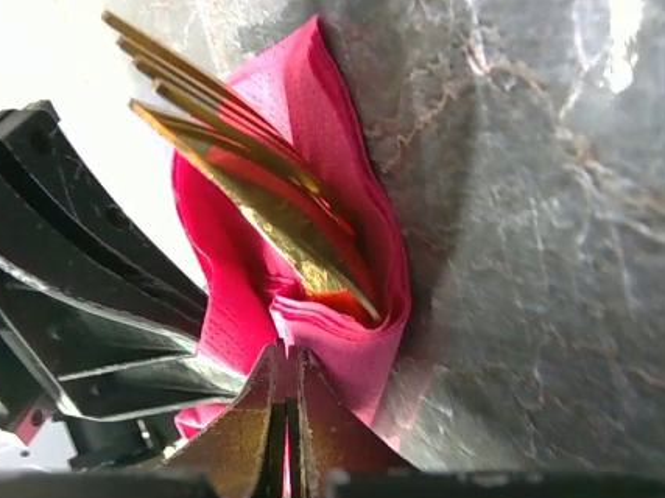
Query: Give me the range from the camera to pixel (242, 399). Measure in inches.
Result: About 4.1 in
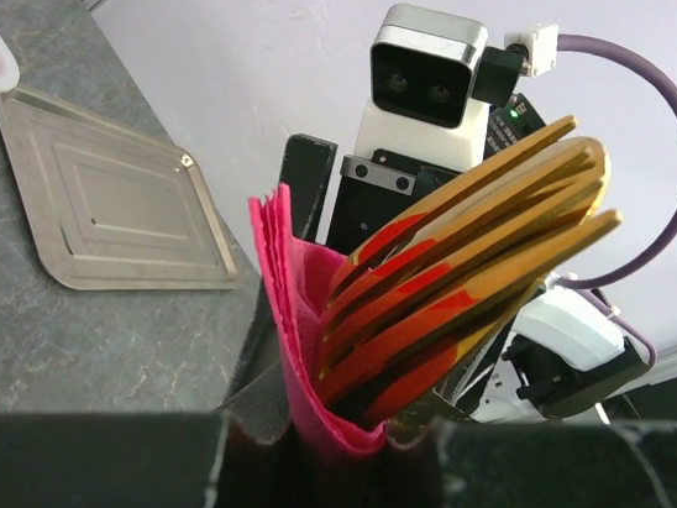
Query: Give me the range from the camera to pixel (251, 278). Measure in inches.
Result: About 32.8 in
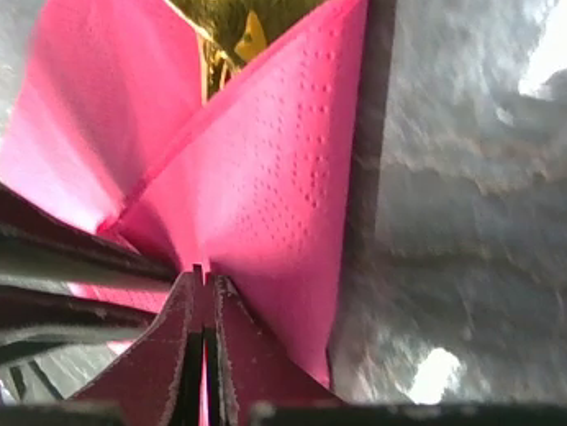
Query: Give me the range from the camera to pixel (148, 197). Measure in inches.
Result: About 6.0 in
